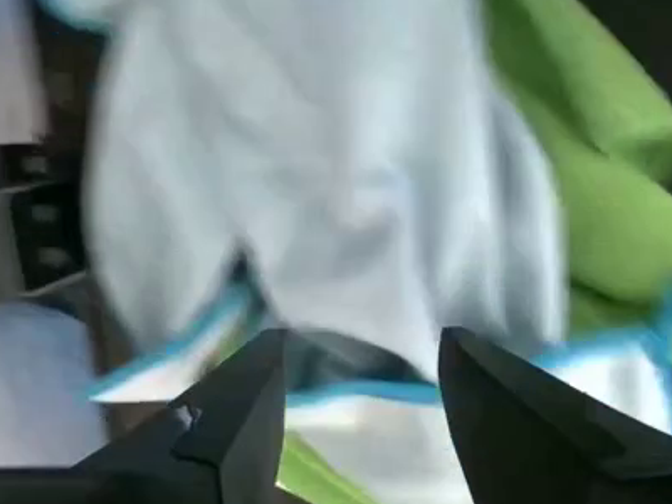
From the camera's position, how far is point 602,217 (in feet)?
0.567

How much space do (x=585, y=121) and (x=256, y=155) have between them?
0.333 feet

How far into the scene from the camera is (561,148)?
174mm

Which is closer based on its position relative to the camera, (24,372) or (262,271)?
(262,271)

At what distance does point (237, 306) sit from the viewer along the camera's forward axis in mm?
190

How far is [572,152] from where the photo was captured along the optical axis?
6.82 inches

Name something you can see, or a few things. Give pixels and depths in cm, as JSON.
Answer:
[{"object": "pale towel", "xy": [293, 183], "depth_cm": 17.3}]

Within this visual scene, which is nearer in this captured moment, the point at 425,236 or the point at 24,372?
the point at 425,236

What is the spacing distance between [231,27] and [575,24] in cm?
10.2

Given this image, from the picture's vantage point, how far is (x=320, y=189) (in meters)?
0.169

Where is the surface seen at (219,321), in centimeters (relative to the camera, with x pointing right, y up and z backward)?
(-4.1, -2.5, -19.1)

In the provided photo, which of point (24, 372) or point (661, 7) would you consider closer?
point (661, 7)

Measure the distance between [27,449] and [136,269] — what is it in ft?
1.478

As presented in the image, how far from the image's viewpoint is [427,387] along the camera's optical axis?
164mm

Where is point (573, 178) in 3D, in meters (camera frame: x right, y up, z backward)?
(0.075, 0.023, -0.175)

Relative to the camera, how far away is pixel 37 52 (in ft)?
0.779

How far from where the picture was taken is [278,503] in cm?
26.4

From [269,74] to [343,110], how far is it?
24 millimetres
